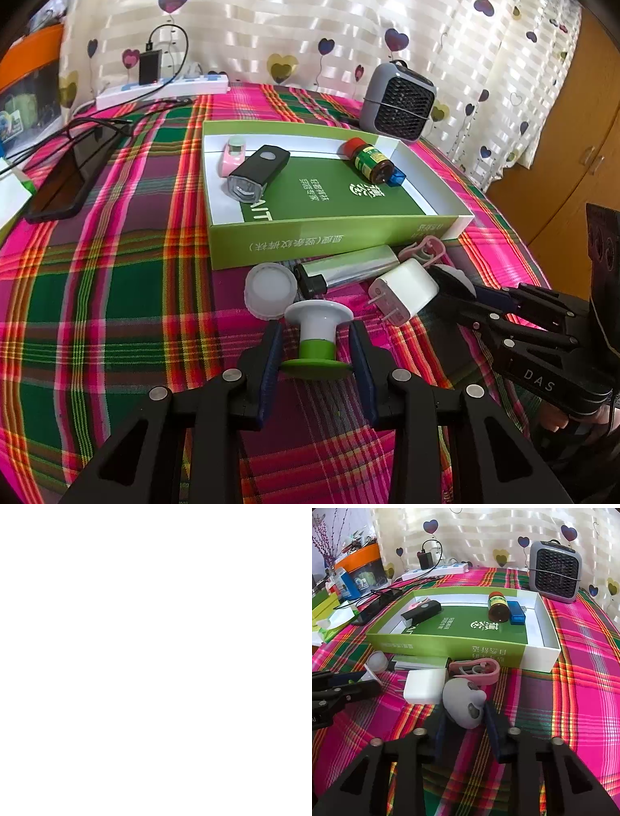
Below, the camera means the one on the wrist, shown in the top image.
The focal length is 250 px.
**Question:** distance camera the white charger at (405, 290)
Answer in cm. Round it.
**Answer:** 14 centimetres

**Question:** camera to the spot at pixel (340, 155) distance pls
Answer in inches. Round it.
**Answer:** 11 inches

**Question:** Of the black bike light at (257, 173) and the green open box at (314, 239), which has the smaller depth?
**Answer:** the green open box

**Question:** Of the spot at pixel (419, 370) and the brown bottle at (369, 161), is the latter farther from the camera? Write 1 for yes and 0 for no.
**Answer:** 1

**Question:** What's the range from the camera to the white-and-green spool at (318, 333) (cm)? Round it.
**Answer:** 11 centimetres

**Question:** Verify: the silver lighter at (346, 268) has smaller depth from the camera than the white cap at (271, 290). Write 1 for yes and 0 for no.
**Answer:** 0

